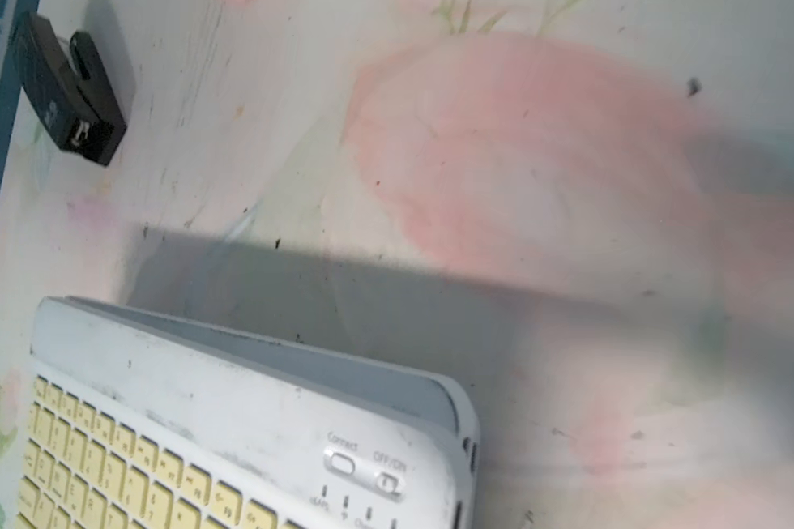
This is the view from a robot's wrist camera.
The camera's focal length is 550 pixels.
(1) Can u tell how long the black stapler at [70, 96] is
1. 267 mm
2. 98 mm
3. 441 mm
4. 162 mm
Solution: 2
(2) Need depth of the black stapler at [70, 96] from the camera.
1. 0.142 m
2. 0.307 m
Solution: 2
